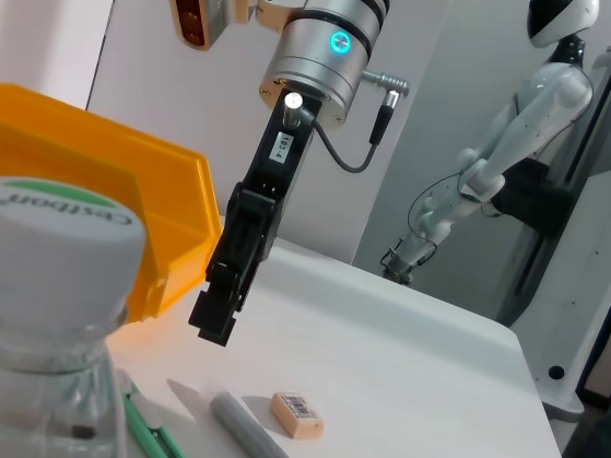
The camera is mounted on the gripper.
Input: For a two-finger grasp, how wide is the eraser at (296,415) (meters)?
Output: That'd be about 0.022 m.
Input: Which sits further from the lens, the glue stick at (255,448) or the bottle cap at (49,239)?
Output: The glue stick is further.
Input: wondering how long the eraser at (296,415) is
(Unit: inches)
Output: 1.4 in or so.
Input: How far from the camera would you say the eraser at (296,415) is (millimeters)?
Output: Approximately 414 mm.
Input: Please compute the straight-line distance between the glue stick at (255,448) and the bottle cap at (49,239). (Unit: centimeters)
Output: Approximately 29.6 cm.
